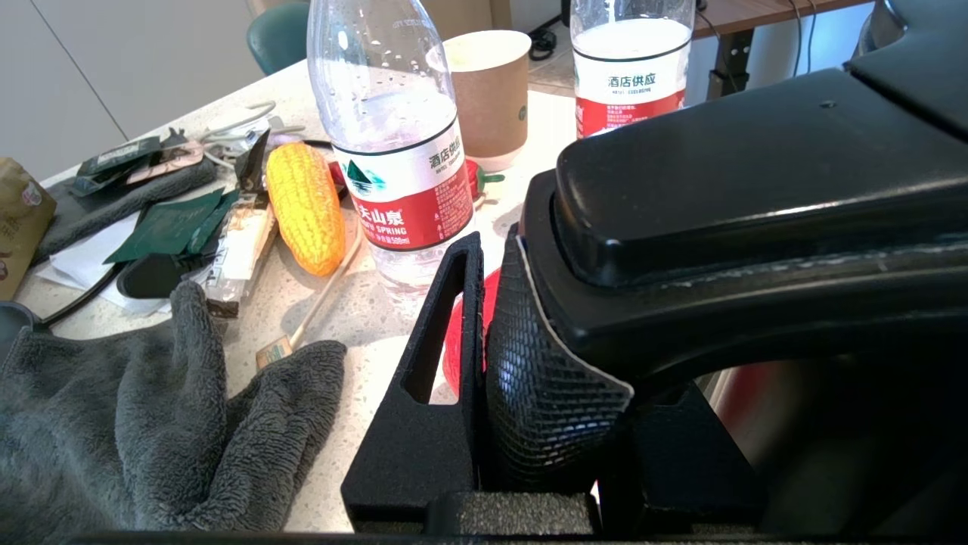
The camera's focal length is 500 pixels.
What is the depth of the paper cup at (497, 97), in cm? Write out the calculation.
Real size ≈ 10.6 cm
Endpoints: (484, 31), (510, 160)
Size in pixels = sqrt((510 - 484)^2 + (160 - 31)^2) = 132 px
Depth = focal length * real size / size in pixels = 500 * 10.6 / 132 = 40.2 cm
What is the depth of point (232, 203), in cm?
39.0
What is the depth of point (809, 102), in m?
0.07
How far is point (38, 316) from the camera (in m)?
0.36
